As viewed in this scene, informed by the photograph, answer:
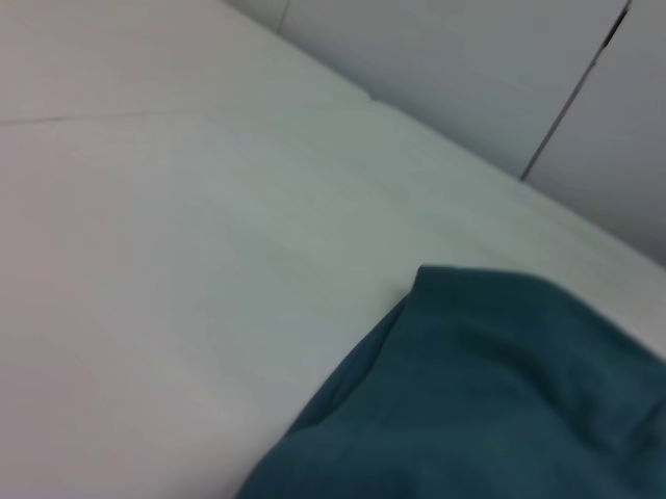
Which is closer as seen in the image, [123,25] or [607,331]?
[607,331]

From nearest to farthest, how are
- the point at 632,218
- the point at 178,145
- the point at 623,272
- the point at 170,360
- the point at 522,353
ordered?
the point at 170,360, the point at 522,353, the point at 178,145, the point at 623,272, the point at 632,218

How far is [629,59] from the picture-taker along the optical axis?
0.676 metres

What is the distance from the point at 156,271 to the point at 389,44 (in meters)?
0.589

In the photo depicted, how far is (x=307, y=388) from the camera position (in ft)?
0.944

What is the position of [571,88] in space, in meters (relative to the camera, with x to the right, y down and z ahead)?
(0.273, -0.184, 0.712)

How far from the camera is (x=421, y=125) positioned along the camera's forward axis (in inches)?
30.40

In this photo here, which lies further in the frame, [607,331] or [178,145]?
[178,145]

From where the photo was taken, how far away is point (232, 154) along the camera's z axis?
47.6 cm

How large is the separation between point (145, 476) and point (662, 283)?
56.4cm

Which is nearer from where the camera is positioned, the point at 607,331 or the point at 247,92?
the point at 607,331

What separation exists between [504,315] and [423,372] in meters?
0.060

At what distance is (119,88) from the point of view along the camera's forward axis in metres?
0.492

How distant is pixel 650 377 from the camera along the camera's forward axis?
0.337 m

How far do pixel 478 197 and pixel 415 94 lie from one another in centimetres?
23.8

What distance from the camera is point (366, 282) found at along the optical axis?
0.393 metres

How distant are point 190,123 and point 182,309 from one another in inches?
9.22

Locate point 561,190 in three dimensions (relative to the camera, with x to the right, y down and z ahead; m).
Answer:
(0.274, -0.074, 0.746)

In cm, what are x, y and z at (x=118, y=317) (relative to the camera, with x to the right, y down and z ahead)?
(-9.1, 2.8, 27.9)

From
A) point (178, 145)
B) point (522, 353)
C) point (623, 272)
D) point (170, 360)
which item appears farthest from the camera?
point (623, 272)

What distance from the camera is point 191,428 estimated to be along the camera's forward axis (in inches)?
9.57

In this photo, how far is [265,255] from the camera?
1.218ft

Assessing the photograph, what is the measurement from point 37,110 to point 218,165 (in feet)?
0.388
